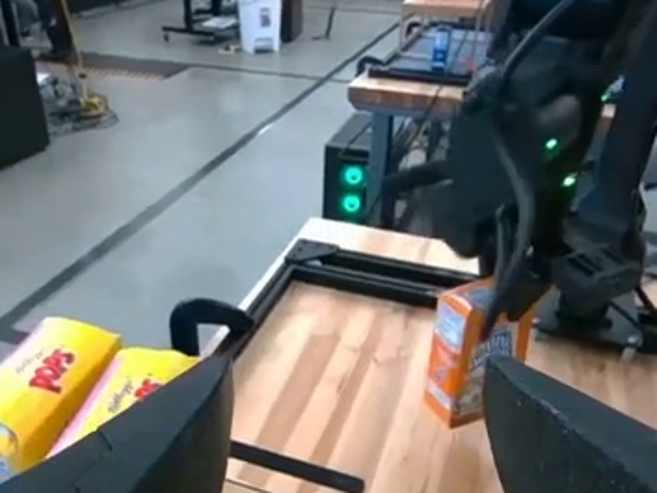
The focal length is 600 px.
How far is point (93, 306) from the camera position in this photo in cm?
225.5

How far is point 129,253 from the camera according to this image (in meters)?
2.61

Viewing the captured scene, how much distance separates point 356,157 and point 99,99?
2691 mm

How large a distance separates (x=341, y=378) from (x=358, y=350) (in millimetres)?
53

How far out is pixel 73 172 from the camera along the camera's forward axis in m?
3.41

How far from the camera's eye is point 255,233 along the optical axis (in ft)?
9.20

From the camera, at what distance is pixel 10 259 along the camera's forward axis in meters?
2.53

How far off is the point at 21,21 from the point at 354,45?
127.04 inches

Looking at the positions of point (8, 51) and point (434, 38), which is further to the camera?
point (8, 51)

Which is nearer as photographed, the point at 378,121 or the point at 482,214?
the point at 482,214

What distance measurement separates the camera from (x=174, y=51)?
615.6 centimetres

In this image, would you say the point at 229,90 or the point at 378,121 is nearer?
the point at 378,121

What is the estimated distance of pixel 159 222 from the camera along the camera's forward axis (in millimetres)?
2876

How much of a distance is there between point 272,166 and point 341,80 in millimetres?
2114

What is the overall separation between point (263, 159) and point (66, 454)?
144.30 inches

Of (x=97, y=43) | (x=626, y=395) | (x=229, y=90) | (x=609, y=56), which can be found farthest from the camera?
(x=97, y=43)

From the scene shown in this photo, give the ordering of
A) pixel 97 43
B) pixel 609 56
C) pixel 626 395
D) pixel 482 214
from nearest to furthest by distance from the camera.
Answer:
pixel 609 56 < pixel 482 214 < pixel 626 395 < pixel 97 43

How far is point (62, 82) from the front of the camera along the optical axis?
4.35 meters

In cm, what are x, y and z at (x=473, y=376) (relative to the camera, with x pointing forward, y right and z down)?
(51.4, 12.4, 11.2)

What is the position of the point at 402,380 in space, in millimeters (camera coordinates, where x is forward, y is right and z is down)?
(650, 80, 146)

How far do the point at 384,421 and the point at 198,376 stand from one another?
0.53 m

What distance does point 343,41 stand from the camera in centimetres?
652.0

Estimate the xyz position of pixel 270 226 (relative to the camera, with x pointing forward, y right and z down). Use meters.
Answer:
(2.885, -0.278, -0.094)
